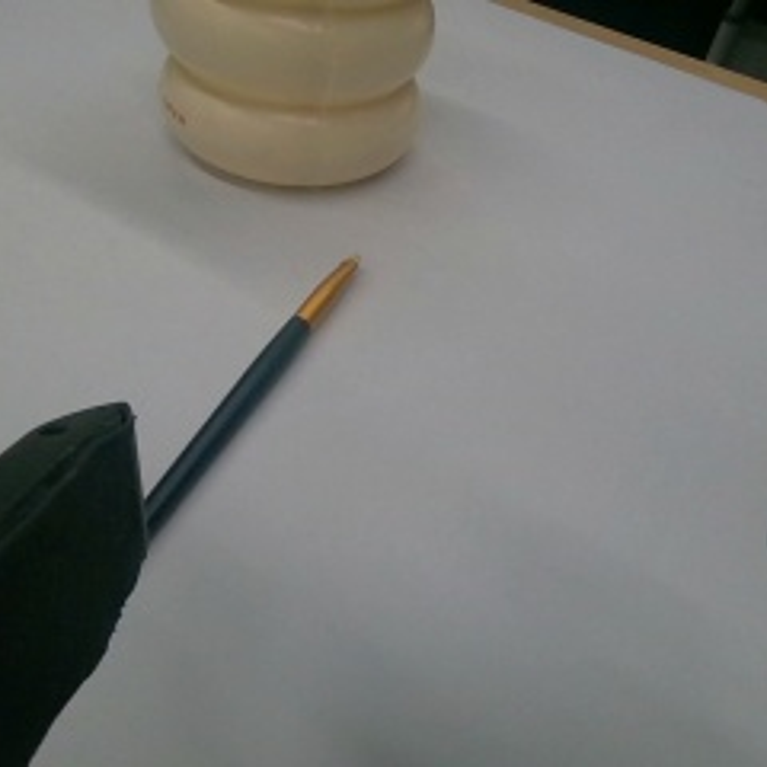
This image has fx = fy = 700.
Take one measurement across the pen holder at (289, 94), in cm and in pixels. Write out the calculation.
True size ≈ 9.5 cm
Edges: (161, 92), (417, 92)
Size in pixels = 417 − 161 = 256 px
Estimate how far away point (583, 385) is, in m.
0.21
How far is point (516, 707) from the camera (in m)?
0.14
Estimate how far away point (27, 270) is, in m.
0.21
